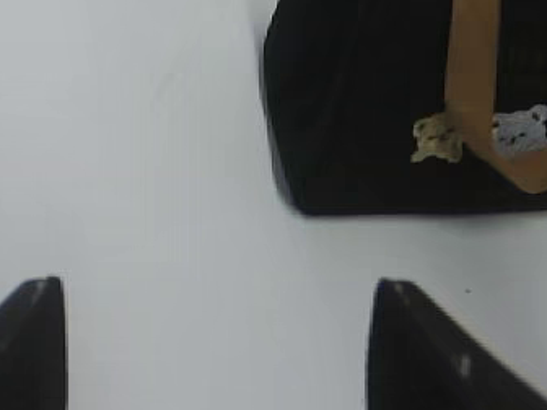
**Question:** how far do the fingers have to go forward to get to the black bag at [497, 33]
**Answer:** The black bag at [497, 33]: 10.2 inches.

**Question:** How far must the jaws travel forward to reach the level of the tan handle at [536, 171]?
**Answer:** 11.0 inches in the pointing direction.

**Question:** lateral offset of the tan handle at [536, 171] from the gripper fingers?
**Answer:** I'd say 6.5 inches right.

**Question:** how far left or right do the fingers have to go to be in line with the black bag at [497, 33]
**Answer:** Best guess: 5.1 inches right.

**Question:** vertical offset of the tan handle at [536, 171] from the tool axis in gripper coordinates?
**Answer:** It's 3.6 inches down in the gripper's frame.

